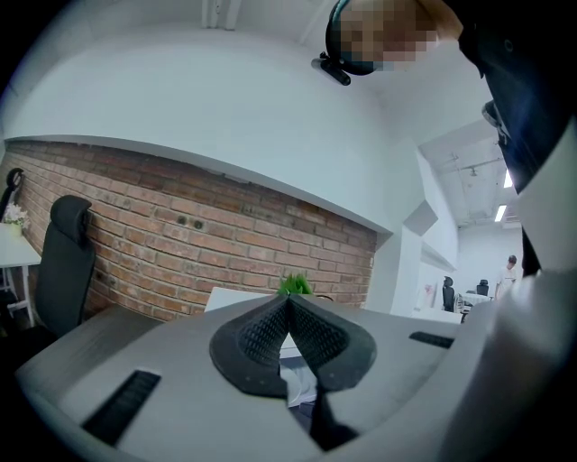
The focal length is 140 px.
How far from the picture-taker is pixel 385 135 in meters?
0.893

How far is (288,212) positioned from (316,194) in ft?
0.527

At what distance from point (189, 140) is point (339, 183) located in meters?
0.647

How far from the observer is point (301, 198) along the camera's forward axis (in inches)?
23.52

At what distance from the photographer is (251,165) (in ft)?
1.486

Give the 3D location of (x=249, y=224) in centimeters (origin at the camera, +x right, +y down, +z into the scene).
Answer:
(-16.2, -2.3, 56.6)

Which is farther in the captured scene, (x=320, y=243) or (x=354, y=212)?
(x=320, y=243)

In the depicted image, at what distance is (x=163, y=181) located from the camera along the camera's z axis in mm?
436

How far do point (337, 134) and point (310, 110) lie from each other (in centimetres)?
19.9

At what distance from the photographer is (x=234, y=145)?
433mm

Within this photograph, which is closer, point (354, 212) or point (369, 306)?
point (354, 212)

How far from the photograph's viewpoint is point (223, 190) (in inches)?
20.97

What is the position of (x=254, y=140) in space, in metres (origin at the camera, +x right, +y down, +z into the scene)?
(-0.126, -0.345, 0.462)

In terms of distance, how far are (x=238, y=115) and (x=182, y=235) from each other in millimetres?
532

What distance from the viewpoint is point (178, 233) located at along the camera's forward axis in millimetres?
455

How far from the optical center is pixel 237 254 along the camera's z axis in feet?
1.766

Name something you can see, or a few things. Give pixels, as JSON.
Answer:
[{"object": "black office chair", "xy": [62, 262]}]

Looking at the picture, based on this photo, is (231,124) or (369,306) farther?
(369,306)
